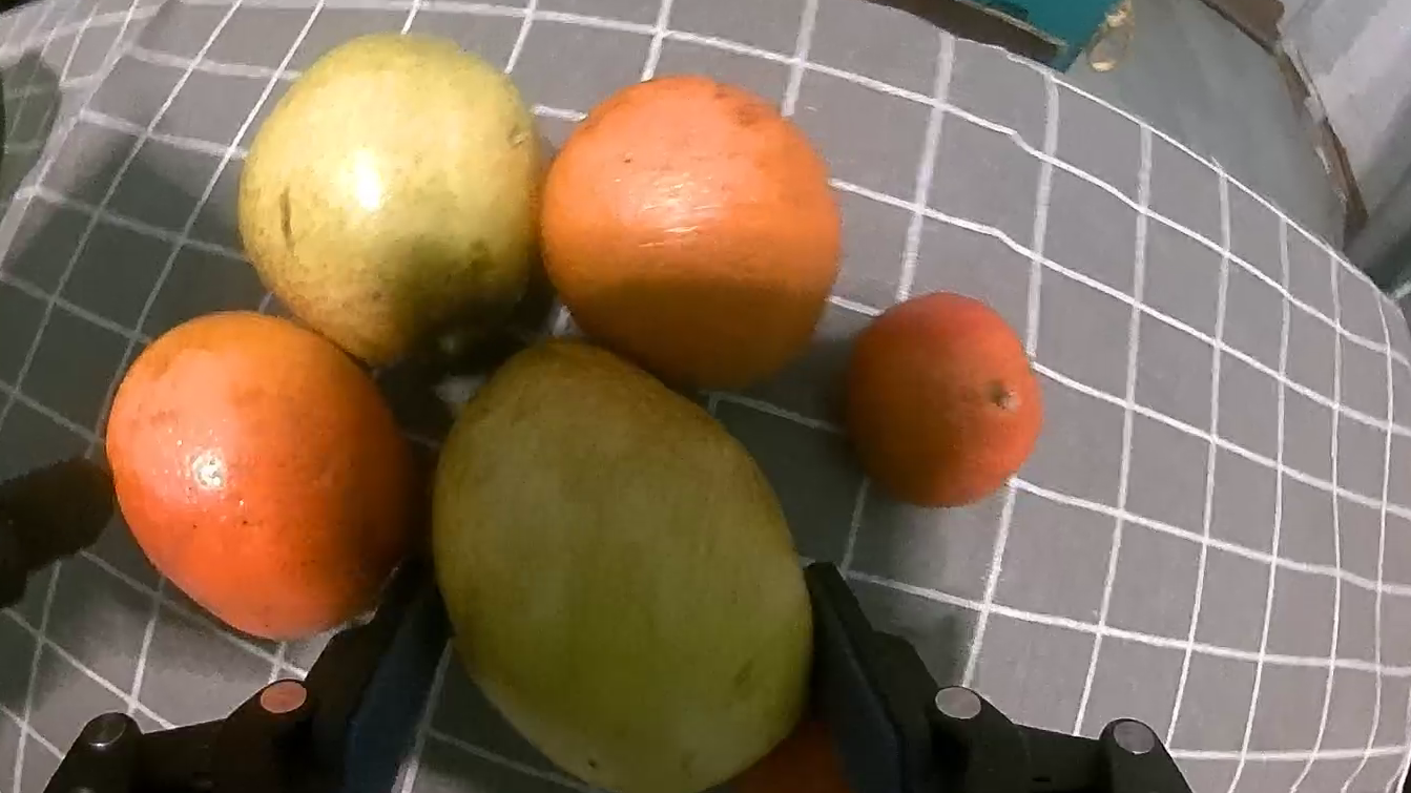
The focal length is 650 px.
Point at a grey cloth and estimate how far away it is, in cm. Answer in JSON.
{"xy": [1152, 543], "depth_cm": 13.5}
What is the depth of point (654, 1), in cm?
16.1
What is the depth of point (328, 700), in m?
0.071
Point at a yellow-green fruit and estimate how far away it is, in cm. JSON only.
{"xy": [621, 581], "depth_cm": 8.1}
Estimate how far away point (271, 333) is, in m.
0.101
